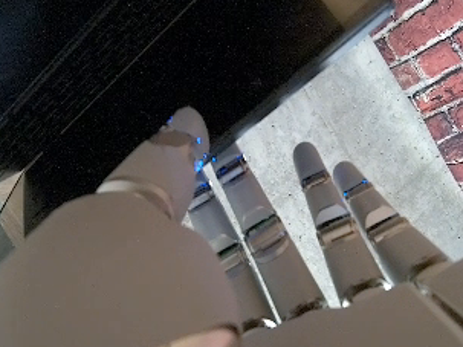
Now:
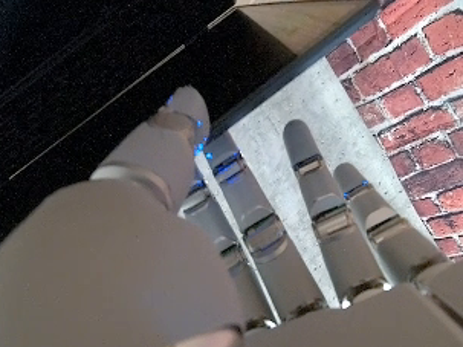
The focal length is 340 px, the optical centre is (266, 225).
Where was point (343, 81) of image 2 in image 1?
[376, 41]
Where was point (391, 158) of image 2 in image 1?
[427, 120]
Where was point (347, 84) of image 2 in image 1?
[381, 44]
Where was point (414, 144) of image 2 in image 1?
[452, 105]
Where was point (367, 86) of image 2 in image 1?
[402, 45]
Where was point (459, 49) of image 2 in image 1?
out of view
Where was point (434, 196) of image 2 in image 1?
out of view
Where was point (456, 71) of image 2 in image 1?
out of view
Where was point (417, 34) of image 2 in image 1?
out of view
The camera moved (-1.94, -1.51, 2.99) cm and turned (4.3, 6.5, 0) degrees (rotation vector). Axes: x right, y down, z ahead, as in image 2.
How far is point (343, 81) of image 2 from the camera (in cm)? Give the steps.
Match in image 1: (376, 41)
Lens distortion: small, but non-square pixels can throw off triangulation
Depth by eye: about 83.7 cm
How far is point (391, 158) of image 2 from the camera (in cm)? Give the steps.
Match in image 1: (427, 120)
Lens distortion: small, but non-square pixels can throw off triangulation
Depth by eye: about 87.3 cm
